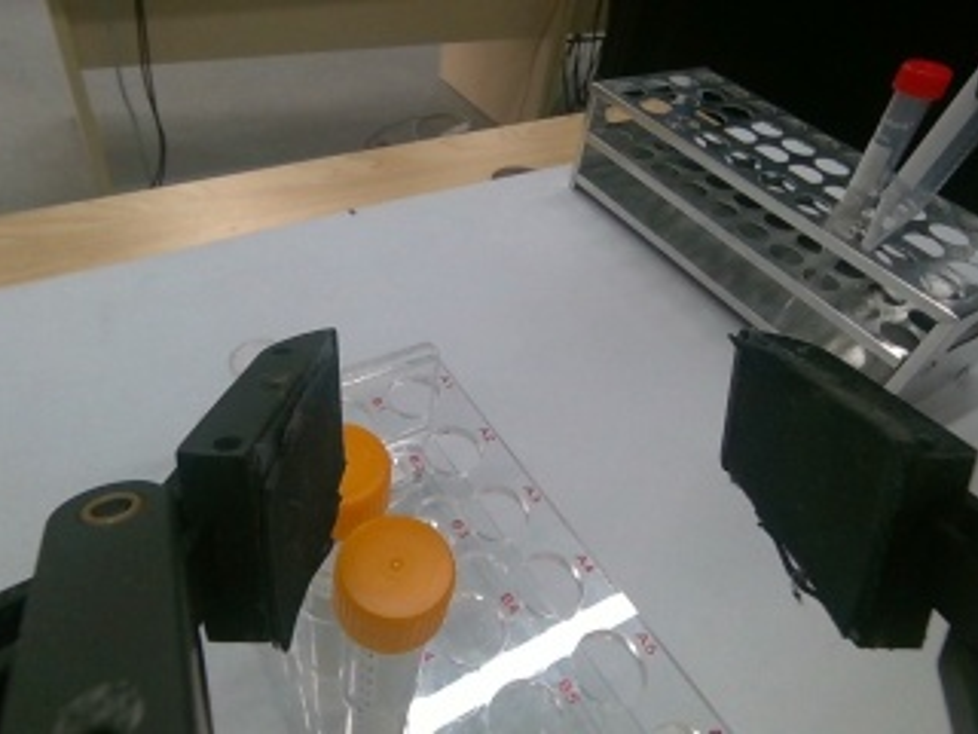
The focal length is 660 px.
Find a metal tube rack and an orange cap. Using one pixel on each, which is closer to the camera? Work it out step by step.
Metal tube rack: at (716, 163), depth ~ 34.9 cm
Orange cap: at (392, 573), depth ~ 10.9 cm
Comparison: 10.9 < 34.9
Answer: orange cap
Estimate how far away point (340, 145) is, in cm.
188.0
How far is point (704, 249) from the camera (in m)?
0.381
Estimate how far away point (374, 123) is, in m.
2.000
